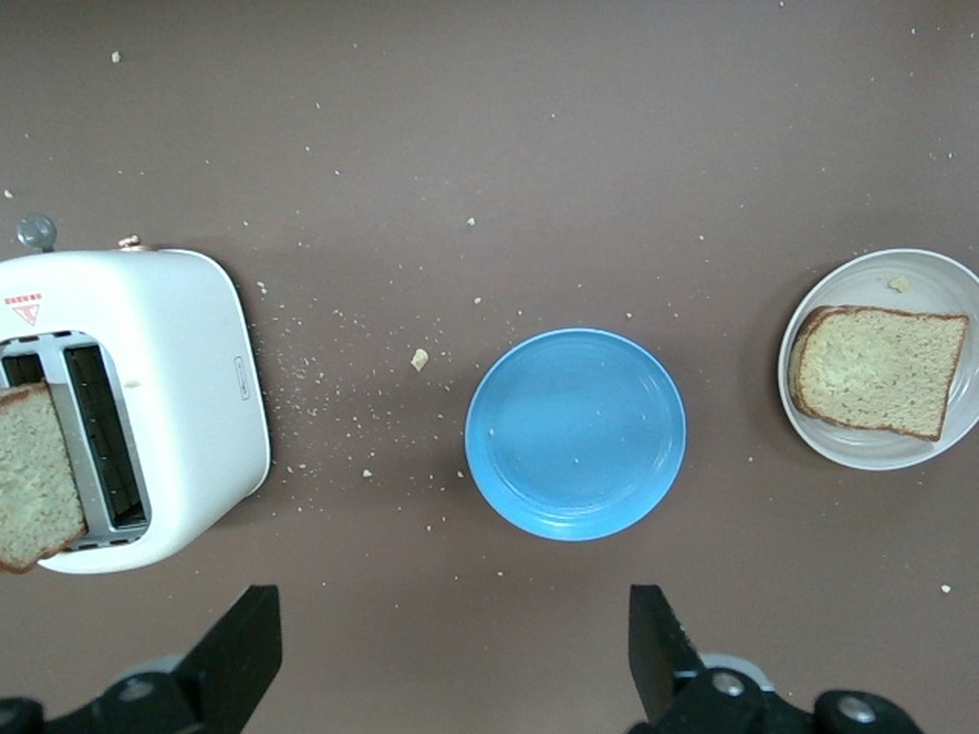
In the image, the sideways direction toward the toaster at pixel column 133, row 332 for the gripper is left.
The toaster at pixel column 133, row 332, compared to the blue plate at pixel column 575, row 424, appears on the left side in the image.
